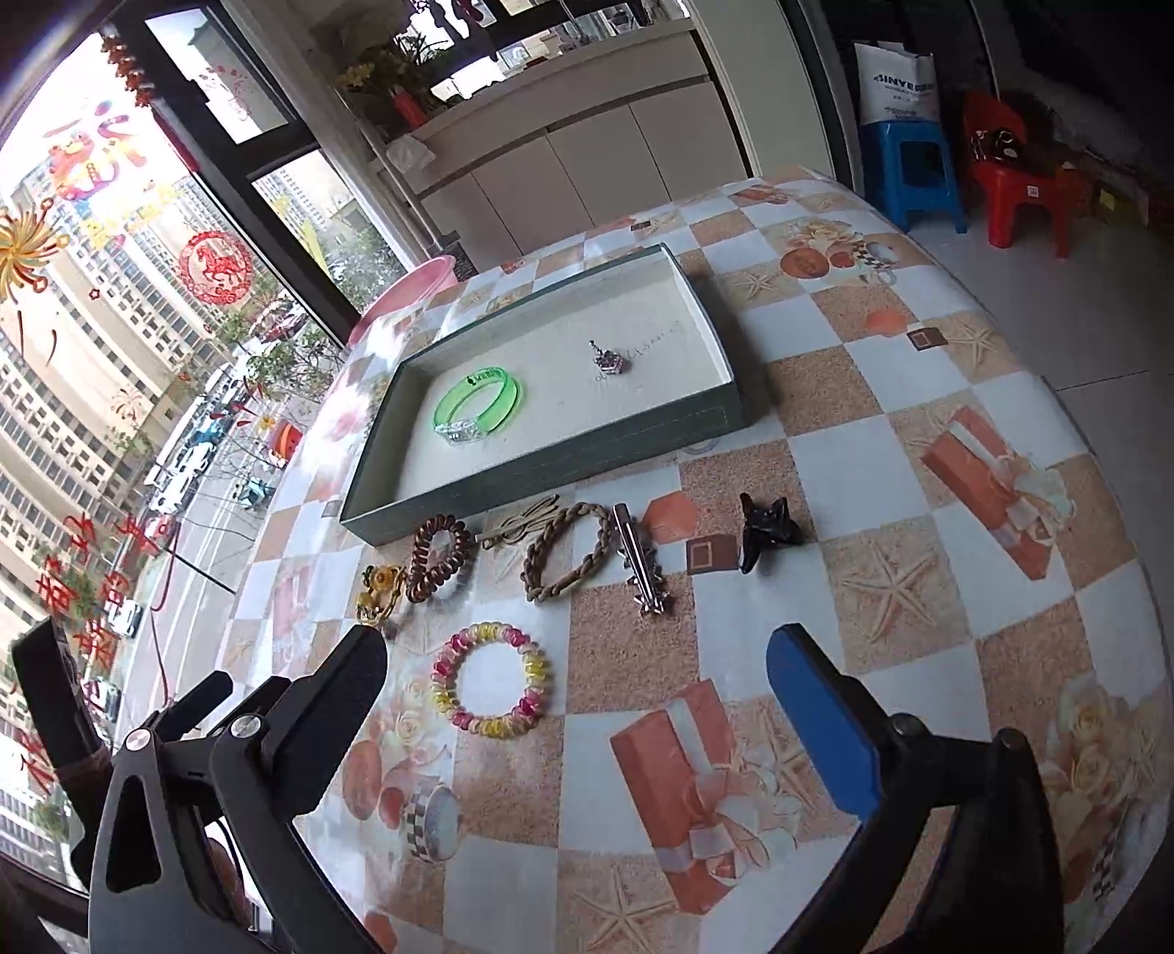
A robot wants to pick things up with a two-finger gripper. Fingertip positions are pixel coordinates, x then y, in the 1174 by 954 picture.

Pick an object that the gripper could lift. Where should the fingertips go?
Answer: [[723, 535], [814, 528]]

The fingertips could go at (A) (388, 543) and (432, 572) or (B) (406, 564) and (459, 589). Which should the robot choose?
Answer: B

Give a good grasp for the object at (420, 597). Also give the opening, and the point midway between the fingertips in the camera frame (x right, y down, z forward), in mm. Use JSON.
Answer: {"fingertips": [[408, 558], [460, 591]], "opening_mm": 63, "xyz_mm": [-93, 47, 280]}

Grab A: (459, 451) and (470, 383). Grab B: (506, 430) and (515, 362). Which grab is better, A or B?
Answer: A

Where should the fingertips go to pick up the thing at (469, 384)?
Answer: [[437, 443], [519, 375]]

